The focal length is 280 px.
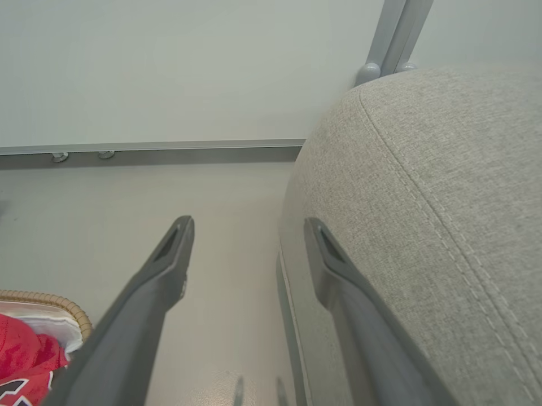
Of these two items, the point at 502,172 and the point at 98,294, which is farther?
the point at 98,294

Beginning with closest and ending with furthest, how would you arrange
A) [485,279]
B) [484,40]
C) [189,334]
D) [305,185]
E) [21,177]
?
1. [485,279]
2. [305,185]
3. [189,334]
4. [484,40]
5. [21,177]

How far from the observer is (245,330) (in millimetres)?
411

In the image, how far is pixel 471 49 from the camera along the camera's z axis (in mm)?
509

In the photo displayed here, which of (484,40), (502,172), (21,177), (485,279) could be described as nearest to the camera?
(485,279)

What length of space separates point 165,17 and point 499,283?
0.493 m

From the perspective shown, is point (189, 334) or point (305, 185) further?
point (189, 334)

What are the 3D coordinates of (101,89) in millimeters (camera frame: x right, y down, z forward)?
(-306, -206, 463)

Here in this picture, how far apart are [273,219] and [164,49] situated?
1.174 ft

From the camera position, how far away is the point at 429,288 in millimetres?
144

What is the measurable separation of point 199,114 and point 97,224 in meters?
0.296

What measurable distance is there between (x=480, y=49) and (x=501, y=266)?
0.550m

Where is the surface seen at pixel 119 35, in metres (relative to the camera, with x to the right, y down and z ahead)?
(-0.238, -0.267, 0.405)

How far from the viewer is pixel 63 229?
1.613ft

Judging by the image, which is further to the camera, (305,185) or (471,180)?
(305,185)

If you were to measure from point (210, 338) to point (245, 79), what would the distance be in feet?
1.426

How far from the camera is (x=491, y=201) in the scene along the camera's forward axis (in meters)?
0.149

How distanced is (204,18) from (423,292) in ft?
1.503

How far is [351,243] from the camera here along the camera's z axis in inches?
7.52

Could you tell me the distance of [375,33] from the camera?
46.8cm

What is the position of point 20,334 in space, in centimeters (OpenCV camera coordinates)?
(-28.0, 14.9, 27.2)

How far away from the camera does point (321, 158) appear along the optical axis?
247 mm

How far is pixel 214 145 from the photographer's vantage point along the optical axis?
1.936 feet
